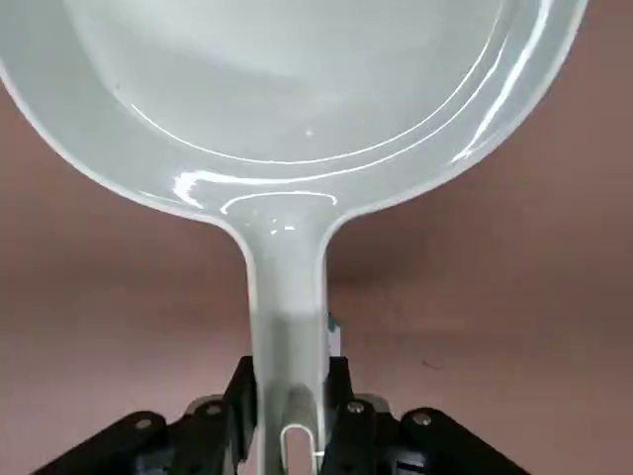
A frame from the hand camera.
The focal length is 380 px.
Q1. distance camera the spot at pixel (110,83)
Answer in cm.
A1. 17.2cm.

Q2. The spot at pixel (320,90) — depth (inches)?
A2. 7.1in.

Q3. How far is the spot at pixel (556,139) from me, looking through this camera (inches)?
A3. 10.7in.

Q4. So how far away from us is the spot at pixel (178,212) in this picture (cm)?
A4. 14.3cm.

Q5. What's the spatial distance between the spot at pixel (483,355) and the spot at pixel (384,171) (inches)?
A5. 9.7in.

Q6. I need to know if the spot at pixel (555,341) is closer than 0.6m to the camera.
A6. Yes.

